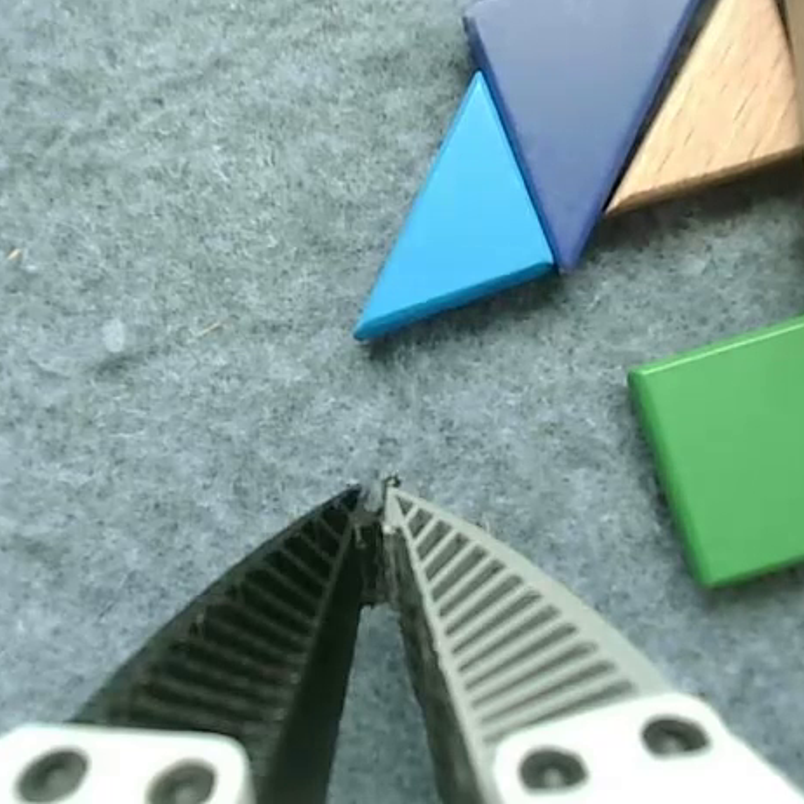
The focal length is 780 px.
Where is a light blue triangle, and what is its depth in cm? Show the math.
Pixel: (470, 223)
Edges: (414, 204), (549, 268)
Apparent size = sqrt((549 - 414)^2 + (268 - 204)^2) = 149 px
Real size: about 2.4 cm
Distance = focal length * real size / apparent size = 780 * 2.4 / 149 = 12.6 cm
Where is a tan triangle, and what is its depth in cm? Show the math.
Pixel: (731, 108)
Edges: (674, 86), (799, 152)
Apparent size = sqrt((799 - 674)^2 + (152 - 86)^2) = 141 px
Real size: about 2.2 cm
Distance = focal length * real size / apparent size = 780 * 2.2 / 141 = 12.2 cm
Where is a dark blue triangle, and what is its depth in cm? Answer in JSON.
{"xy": [594, 73], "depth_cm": 12.4}
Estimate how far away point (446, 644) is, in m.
0.090
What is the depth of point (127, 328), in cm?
14.0
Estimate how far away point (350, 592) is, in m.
0.114
